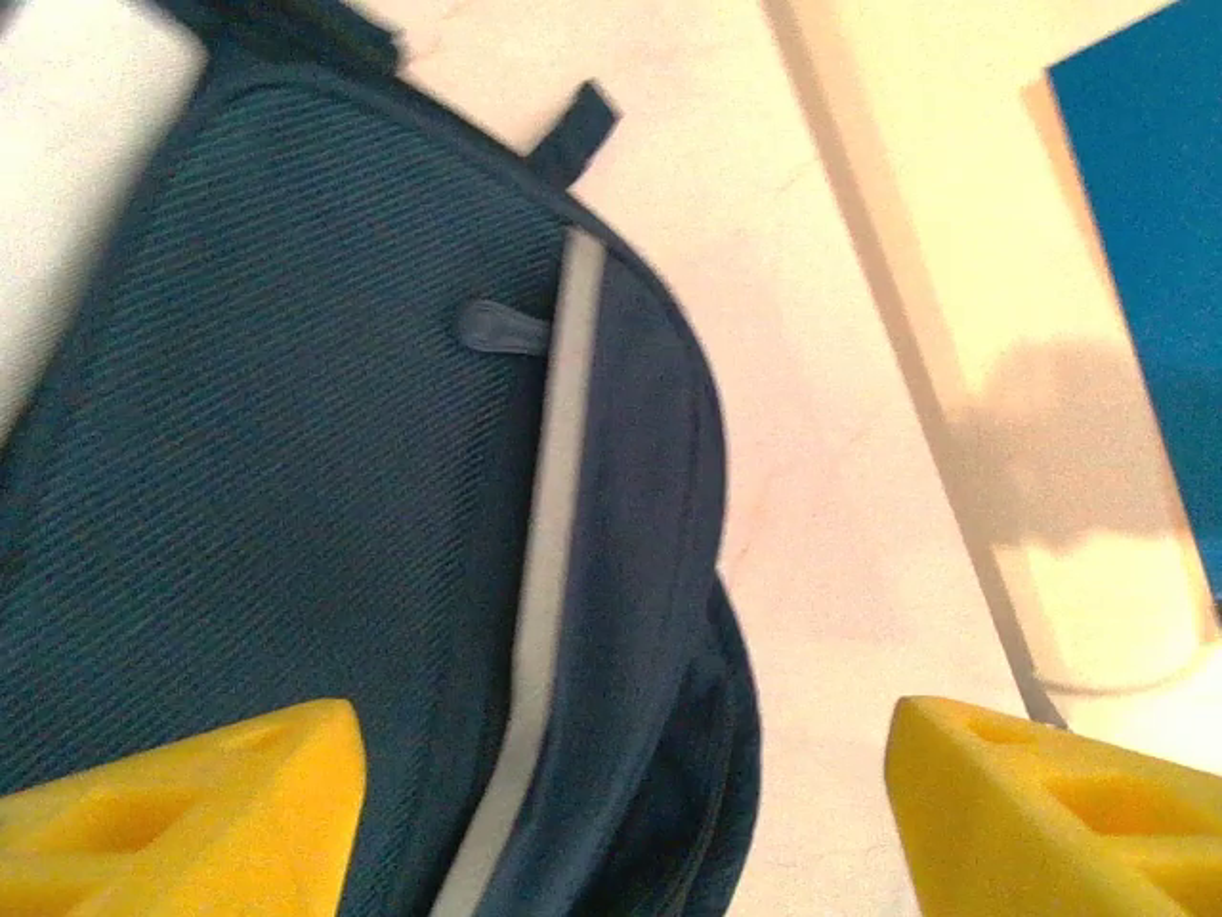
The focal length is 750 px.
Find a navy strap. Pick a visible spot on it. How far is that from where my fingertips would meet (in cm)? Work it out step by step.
Where the fingertips would meet: pixel (624, 736), depth ≈ 9.4 cm
Navy strap: pixel (569, 144), depth ≈ 35.7 cm
Ahead = object depth - fingertip depth = 35.7 - 9.4 = 26.3 cm
Right of the fingertips ≈ -2.2 cm
Down from the fingertips ≈ -18.4 cm
Total distance = sqrt(ahead^2 + right^2 + down^2) = sqrt(26.3^2 + (-2.2)^2 + (-18.4)^2) = 32.2 cm
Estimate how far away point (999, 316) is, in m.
0.537
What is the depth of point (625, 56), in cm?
39.9
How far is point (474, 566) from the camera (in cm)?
19.1
